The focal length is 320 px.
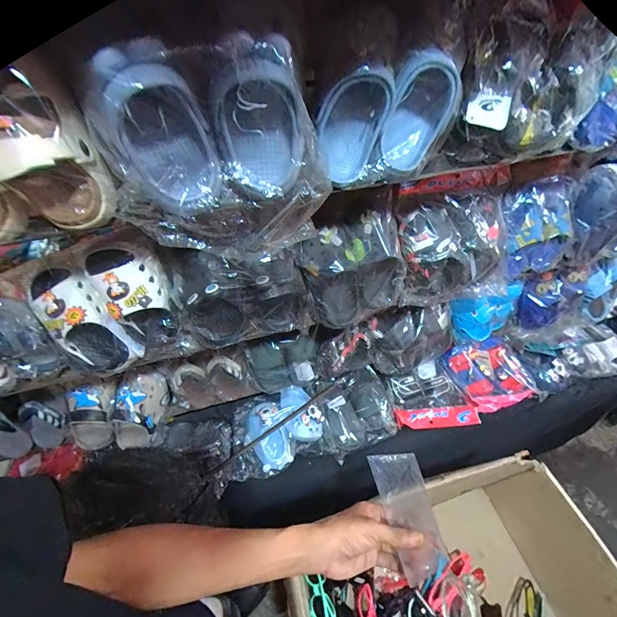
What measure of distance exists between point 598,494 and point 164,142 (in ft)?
5.99

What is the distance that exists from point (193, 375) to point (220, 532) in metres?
0.34

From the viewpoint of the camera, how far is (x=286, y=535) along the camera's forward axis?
37.4cm

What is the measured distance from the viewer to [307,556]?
366 millimetres

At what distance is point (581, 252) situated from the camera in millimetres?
598

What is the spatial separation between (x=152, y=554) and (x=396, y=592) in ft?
1.93

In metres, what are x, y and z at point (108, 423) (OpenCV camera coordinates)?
(-0.394, 0.227, 0.641)

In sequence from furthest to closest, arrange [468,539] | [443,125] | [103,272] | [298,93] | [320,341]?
[468,539], [320,341], [103,272], [443,125], [298,93]

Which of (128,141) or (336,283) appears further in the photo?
(336,283)

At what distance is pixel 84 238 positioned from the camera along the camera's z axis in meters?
0.43

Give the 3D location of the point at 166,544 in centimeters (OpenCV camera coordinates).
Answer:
(-15.1, 25.1, 34.6)

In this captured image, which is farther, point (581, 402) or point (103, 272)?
point (581, 402)

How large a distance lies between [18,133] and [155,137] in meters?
0.10

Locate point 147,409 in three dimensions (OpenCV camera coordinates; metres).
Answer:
(-0.327, 0.205, 0.660)

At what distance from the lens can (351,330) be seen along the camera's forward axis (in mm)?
707

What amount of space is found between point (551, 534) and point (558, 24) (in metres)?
0.84

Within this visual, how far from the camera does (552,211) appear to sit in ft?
1.86

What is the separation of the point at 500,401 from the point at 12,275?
979 millimetres

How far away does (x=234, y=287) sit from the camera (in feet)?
1.48

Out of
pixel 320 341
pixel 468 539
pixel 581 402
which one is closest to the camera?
pixel 320 341

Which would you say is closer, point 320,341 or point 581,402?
point 320,341

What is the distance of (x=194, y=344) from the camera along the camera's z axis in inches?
20.69

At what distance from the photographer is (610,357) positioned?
85.8 centimetres
